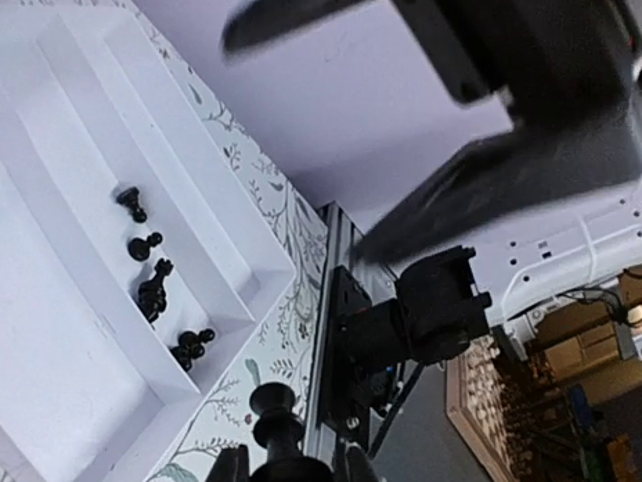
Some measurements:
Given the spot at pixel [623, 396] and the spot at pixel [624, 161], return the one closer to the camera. the spot at pixel [624, 161]
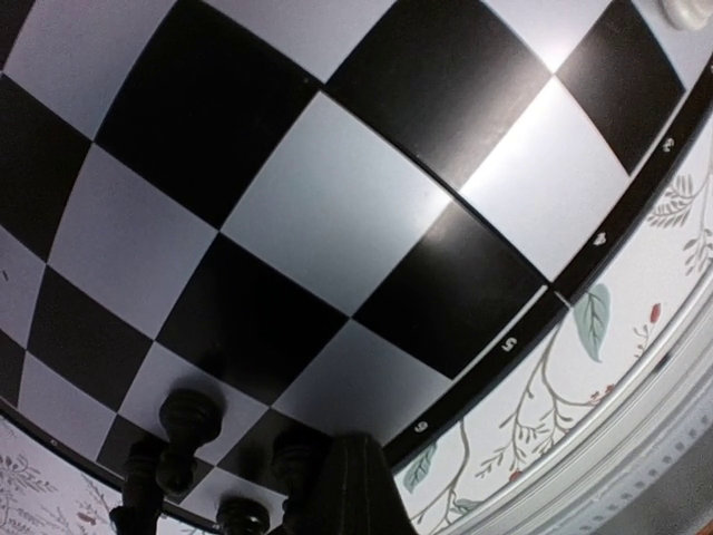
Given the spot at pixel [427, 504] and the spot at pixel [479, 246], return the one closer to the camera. the spot at pixel [479, 246]
